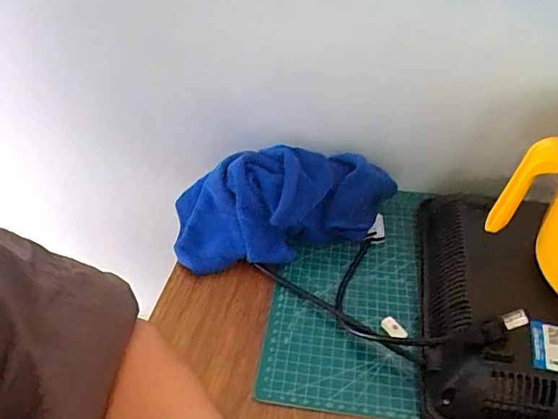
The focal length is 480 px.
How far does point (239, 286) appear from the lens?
19.72 inches

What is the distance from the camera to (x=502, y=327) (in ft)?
1.22

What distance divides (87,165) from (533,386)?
0.52 meters

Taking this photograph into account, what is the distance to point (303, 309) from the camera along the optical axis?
47.4 centimetres

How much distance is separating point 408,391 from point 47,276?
301 millimetres

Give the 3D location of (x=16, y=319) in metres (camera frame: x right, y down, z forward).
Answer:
(-0.128, 0.054, 0.236)

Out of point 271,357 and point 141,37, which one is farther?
point 271,357

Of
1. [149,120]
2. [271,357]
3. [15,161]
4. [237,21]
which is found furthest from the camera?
[15,161]

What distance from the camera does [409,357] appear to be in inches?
16.78

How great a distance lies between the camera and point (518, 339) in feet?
1.21

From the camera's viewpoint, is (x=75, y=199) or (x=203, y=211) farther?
(x=75, y=199)

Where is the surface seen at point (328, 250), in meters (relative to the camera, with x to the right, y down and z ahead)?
(0.054, 0.044, 0.522)

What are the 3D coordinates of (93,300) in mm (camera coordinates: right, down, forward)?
(-113, 55, 294)

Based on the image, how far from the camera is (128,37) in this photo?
397mm

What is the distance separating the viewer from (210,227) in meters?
0.53

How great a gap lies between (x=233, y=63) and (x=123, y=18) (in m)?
0.12

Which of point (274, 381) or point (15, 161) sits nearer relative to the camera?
point (274, 381)

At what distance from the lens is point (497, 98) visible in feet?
1.50

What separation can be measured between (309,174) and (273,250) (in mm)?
89

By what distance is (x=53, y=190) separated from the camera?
2.130 feet

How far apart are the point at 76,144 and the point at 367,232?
0.36m

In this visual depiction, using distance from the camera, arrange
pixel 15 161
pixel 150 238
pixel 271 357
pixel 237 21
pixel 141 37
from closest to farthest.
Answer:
pixel 237 21
pixel 141 37
pixel 271 357
pixel 15 161
pixel 150 238

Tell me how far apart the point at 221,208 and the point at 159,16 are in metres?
0.23
